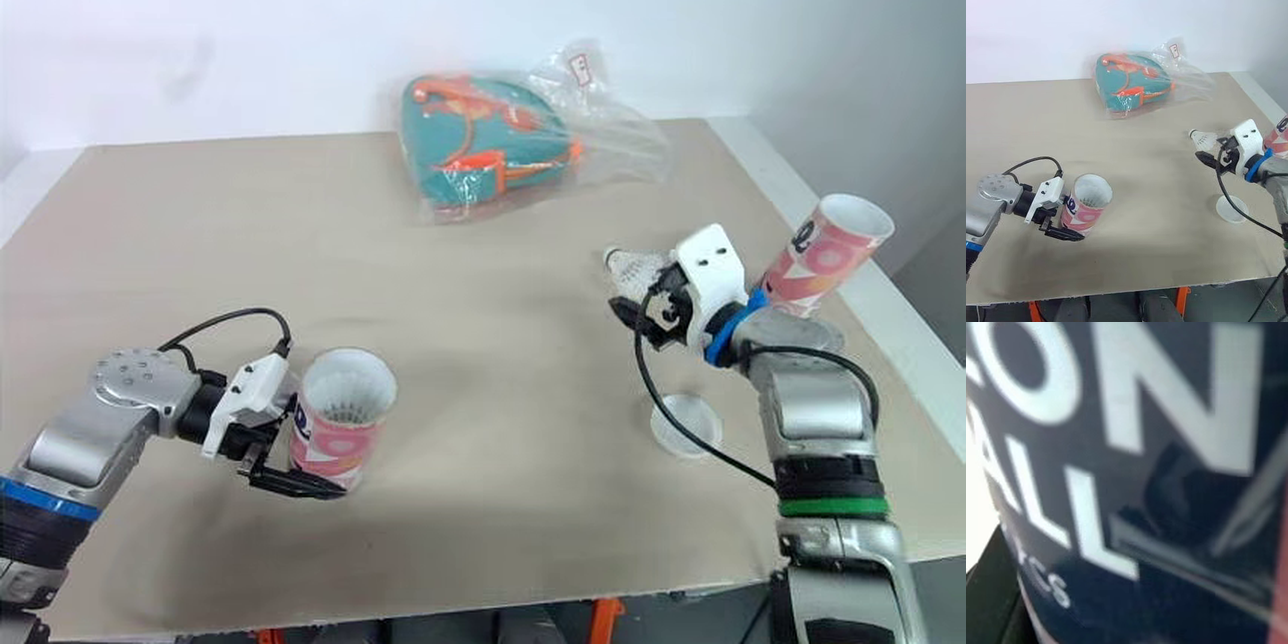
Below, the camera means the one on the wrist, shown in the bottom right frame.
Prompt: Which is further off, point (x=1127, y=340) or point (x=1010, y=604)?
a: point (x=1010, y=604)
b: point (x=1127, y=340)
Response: a: point (x=1010, y=604)

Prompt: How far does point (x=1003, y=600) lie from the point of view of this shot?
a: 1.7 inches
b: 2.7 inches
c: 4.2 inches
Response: b: 2.7 inches

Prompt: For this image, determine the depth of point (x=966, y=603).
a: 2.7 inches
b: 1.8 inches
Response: a: 2.7 inches

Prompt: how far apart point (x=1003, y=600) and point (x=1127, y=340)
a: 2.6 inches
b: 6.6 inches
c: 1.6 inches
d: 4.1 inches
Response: c: 1.6 inches

